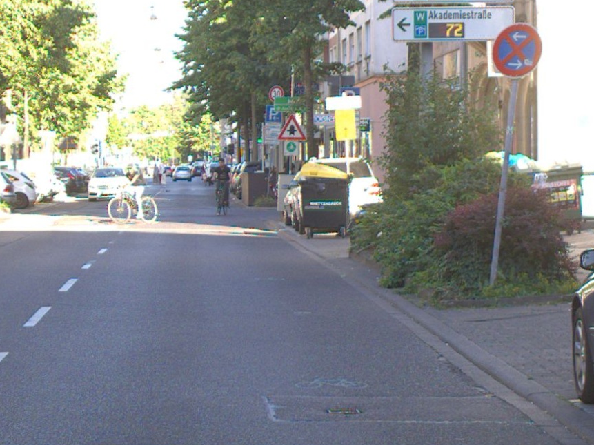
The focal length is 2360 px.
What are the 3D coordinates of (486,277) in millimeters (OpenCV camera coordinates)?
(2006, 583, 25091)

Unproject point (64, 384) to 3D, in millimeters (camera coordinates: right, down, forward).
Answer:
(-1588, 1100, 16135)

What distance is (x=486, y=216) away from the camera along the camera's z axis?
2553cm

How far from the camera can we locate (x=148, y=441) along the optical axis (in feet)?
42.8

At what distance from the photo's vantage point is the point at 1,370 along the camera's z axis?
17.2 metres

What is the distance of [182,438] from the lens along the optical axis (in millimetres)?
13050

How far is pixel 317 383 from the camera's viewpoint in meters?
16.4

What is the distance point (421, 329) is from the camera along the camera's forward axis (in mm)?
21787

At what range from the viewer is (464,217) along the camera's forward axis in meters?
28.4

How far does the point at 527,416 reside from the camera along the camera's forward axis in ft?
47.6

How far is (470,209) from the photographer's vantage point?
2591cm
